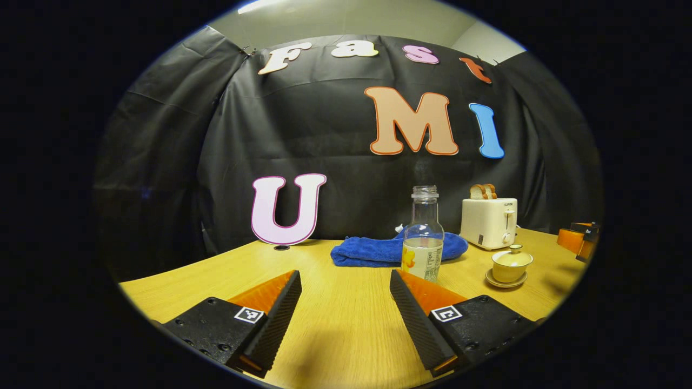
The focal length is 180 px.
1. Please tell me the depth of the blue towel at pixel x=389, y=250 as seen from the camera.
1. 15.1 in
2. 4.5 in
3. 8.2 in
1.
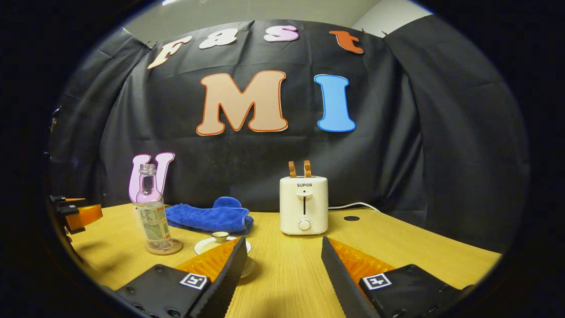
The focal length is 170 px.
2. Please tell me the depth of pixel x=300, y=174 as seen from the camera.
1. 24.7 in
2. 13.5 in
1.
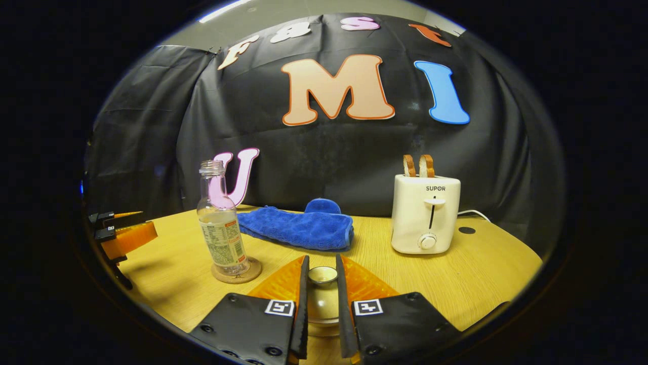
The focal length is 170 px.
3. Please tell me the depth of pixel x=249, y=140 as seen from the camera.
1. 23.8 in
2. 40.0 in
1.
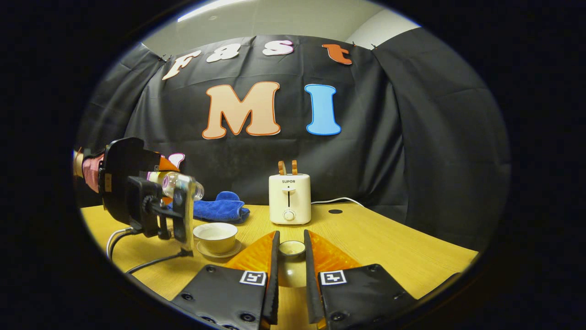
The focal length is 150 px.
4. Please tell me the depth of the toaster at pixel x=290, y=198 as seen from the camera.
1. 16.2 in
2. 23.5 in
1.
